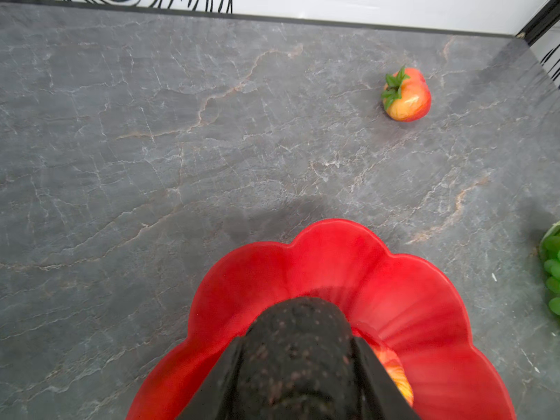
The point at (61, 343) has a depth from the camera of 187 millimetres.
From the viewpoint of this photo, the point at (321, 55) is 338 millimetres away.
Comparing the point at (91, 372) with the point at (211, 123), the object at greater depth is the point at (211, 123).
